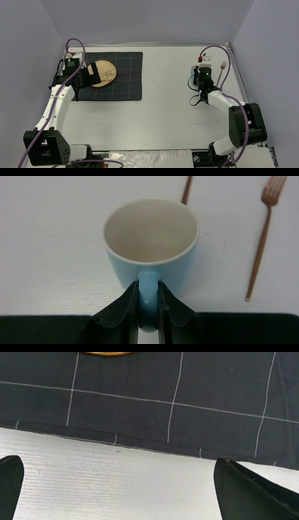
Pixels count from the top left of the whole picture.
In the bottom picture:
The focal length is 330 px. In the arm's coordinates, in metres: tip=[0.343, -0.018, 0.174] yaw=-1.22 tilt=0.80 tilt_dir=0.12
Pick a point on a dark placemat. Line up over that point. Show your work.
Dark placemat: at (241, 379)
Spot straight below the gripper: (86, 427)
Gap right in the picture ≈ 0.153 m
Gap up in the picture ≈ 0.044 m
Picture right, in the arm's axes = (cos(yaw), sin(yaw)) = (cos(-1.22), sin(-1.22)) = (0.344, -0.939)
Picture up, in the arm's axes = (-sin(yaw), cos(yaw)) = (0.939, 0.344)
Move = gap right * picture right + gap up * picture up = 0.153 * (0.344, -0.939) + 0.044 * (0.939, 0.344) = (0.094, -0.129) m
Target = tip + move = (0.343, -0.018) + (0.094, -0.129) = (0.437, -0.147) m
Distance to move = sqrt(0.094^2 + (-0.129)^2) = 0.160 m
Lined up before the move (within 0.02 m)? 0.160 >= 0.02, so no
